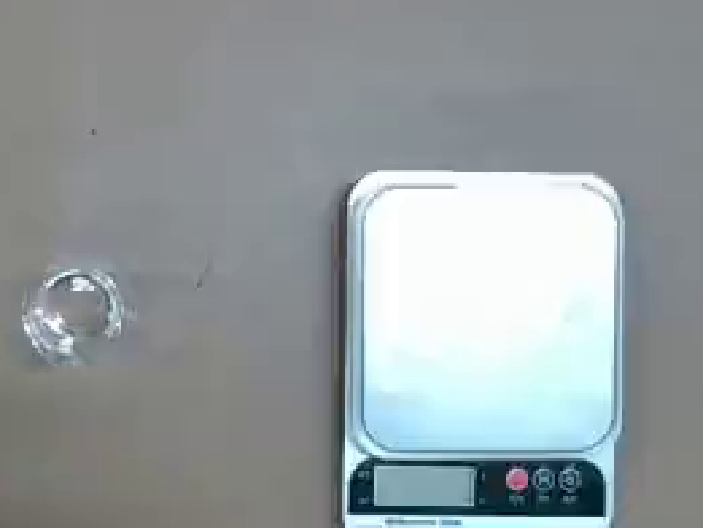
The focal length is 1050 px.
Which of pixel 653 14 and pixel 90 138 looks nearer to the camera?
pixel 90 138

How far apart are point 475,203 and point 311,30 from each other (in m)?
0.13

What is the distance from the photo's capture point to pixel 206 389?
1.866 feet

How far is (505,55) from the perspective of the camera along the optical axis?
0.59 m

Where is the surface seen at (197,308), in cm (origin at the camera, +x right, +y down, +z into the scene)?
(-8.5, 2.5, 56.8)

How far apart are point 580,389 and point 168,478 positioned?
0.739 ft

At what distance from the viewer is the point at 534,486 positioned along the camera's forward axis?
22.65 inches

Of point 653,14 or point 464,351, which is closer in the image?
point 464,351

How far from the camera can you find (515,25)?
595 millimetres

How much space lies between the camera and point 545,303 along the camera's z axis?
56.8cm

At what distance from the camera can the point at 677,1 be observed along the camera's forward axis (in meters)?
0.61

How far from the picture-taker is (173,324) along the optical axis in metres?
0.56

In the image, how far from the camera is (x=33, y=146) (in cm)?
55.2

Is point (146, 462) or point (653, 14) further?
point (653, 14)

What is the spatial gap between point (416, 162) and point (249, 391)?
0.511ft

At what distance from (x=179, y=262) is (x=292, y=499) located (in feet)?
0.48

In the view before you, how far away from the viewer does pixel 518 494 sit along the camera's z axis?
22.62 inches

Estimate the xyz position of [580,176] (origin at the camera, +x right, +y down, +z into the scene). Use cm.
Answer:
(11.8, -4.6, 57.6)

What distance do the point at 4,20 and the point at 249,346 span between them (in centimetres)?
22.3

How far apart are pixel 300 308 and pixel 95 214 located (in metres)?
0.12

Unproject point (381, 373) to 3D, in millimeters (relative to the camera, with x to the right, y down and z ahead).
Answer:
(14, 57, 555)
